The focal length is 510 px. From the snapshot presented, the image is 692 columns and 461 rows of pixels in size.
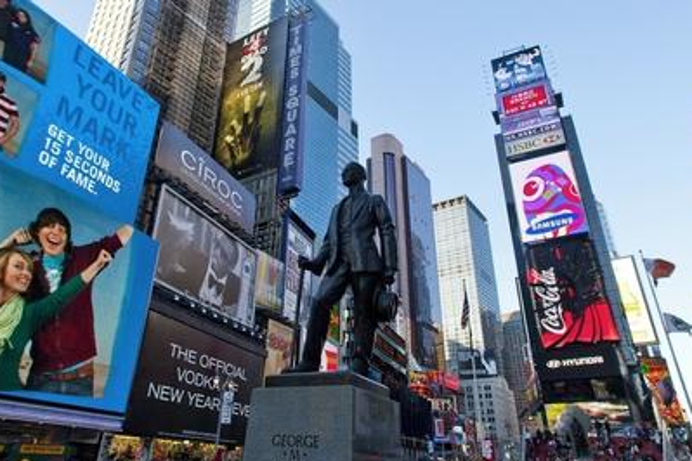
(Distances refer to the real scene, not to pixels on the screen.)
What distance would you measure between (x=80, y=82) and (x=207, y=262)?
46.9 feet

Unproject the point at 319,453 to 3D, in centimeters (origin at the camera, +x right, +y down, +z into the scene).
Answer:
(-25, 212, 521)

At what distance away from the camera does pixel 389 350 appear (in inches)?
2390

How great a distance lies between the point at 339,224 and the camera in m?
6.91

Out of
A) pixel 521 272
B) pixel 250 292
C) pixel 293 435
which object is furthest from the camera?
pixel 521 272

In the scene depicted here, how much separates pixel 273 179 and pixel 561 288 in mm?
31927

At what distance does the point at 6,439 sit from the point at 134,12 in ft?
204

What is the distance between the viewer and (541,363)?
40.9 metres

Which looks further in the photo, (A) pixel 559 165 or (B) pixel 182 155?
(A) pixel 559 165

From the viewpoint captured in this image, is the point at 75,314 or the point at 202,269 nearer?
the point at 75,314

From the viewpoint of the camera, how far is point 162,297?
30.8 m

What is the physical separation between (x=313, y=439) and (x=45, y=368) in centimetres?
2008

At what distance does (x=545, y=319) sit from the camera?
41.5 meters

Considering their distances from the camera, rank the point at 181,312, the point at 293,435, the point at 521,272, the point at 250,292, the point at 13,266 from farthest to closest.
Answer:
the point at 521,272 → the point at 250,292 → the point at 181,312 → the point at 13,266 → the point at 293,435

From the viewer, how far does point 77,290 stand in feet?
75.5

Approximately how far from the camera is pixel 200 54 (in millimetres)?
69558

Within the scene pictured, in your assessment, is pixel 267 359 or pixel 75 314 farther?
pixel 267 359

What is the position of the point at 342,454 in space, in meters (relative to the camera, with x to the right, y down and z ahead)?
(-0.03, 2.09, 5.10)

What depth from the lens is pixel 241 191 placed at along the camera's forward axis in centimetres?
4119

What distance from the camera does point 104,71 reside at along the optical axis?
89.6 ft

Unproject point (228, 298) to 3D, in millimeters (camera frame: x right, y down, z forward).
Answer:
(-8270, 4679, 36929)

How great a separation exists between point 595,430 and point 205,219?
35.2m

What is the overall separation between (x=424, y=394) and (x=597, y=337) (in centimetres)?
3734
